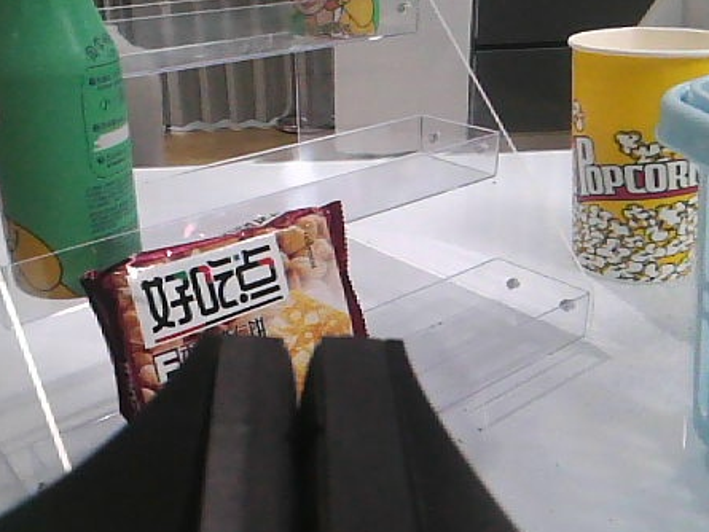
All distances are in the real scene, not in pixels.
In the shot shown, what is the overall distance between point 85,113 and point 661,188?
0.41 m

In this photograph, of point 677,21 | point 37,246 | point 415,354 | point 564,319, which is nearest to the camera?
point 37,246

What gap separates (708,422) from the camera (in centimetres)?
41.0

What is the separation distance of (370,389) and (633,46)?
1.888 feet

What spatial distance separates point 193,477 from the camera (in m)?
0.08

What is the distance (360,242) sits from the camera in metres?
0.70

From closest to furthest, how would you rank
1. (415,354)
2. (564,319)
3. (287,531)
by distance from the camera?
(287,531) → (415,354) → (564,319)

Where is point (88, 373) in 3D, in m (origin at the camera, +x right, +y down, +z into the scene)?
(-0.172, 0.070, 0.502)

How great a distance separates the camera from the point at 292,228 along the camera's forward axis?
0.40 metres

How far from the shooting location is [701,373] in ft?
1.34

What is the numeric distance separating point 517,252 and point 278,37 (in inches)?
11.38

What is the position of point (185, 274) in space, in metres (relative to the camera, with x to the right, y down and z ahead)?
(-0.078, 0.004, 0.356)

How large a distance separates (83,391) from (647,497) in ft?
1.06

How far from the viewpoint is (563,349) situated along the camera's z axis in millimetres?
527

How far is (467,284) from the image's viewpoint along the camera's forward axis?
2.035 feet

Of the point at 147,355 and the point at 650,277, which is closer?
the point at 147,355

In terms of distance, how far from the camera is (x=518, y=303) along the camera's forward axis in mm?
590

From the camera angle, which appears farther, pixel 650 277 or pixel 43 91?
pixel 650 277

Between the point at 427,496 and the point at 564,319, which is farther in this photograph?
the point at 564,319

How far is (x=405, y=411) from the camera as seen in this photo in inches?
3.80

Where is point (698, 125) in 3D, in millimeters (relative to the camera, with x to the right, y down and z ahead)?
(141, -58, 330)

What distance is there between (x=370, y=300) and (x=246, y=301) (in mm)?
230

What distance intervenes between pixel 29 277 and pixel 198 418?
305mm
